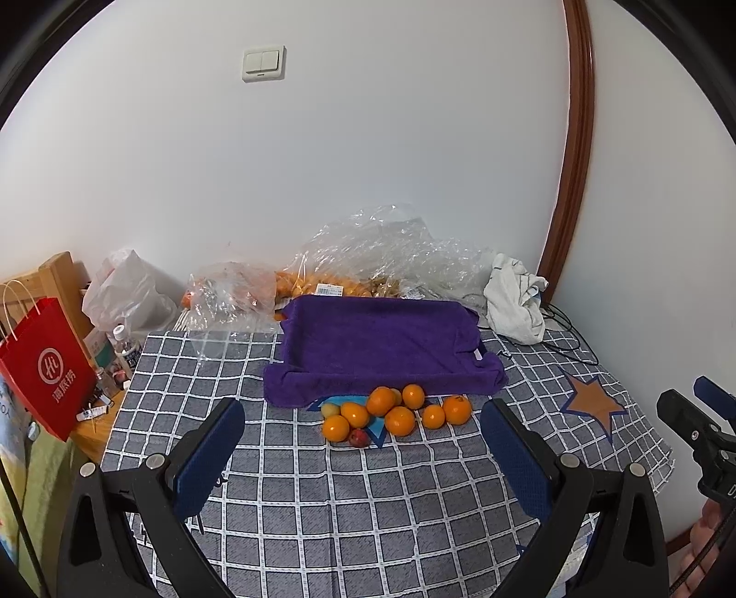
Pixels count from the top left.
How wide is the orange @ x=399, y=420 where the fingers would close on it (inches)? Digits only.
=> 1.6
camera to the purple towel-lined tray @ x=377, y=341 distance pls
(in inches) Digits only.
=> 19.8
